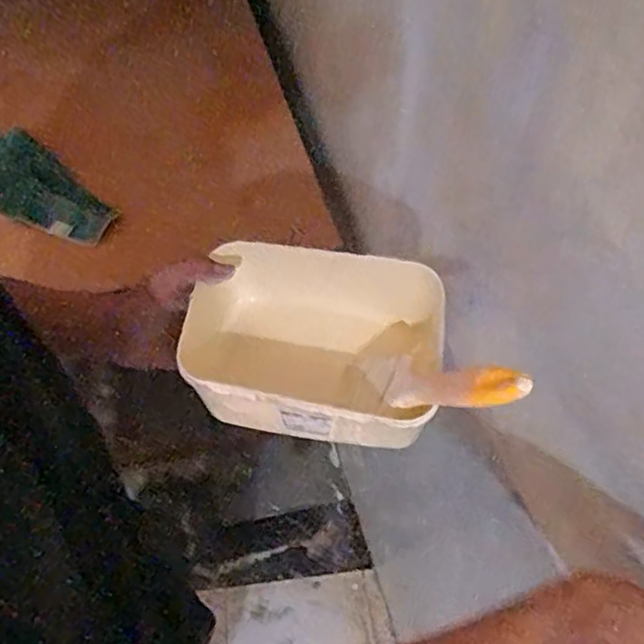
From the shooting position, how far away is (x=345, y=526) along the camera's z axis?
1.395 meters

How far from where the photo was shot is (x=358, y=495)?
1427mm

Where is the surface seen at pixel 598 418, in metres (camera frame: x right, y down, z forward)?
(0.203, 0.071, 0.470)

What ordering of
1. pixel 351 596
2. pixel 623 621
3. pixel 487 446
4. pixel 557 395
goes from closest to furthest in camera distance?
pixel 623 621
pixel 557 395
pixel 487 446
pixel 351 596

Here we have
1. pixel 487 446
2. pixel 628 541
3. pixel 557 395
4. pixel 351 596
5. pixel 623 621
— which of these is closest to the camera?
pixel 623 621

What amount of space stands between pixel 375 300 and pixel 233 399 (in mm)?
154

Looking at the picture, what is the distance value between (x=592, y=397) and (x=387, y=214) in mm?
581

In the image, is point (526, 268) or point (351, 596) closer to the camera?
point (526, 268)

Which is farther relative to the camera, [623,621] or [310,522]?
[310,522]

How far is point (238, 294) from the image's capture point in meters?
0.558

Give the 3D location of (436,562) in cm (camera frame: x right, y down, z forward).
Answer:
(24.0, 50.3, 133.5)

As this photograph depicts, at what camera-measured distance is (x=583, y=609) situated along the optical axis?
382 mm

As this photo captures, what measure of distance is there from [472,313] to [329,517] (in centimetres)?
89.9

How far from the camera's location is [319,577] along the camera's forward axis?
1.327 metres

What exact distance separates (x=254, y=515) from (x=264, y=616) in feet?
0.665

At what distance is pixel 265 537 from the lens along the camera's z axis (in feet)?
4.513

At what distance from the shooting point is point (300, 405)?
1.465ft

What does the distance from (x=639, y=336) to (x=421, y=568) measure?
1.048 m

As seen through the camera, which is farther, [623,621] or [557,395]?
[557,395]

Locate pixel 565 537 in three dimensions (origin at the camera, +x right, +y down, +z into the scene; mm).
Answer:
(211, 187, 555)

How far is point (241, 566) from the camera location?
1.330 m

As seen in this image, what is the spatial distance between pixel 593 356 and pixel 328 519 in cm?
104.4

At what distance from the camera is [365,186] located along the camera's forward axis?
1.001m
